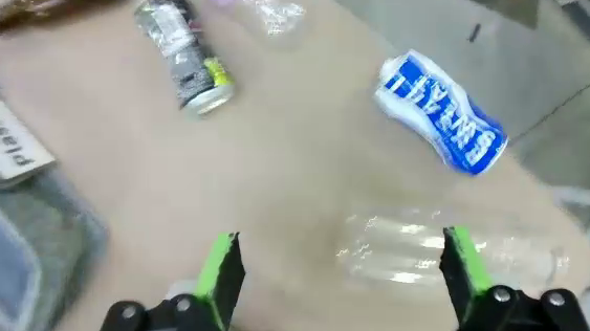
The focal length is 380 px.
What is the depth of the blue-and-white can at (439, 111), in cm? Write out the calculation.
True size ≈ 13.3 cm
Opposite edges: (383, 65), (496, 159)
Size in pixels = √((496 - 383)² + (159 - 65)²) = 147 px
Distance from the camera = focal length · true size / size in pixels = 380 · 13.3 / 147 = 34.4 cm
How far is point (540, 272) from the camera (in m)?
0.319
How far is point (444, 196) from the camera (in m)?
0.363
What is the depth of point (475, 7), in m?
1.318
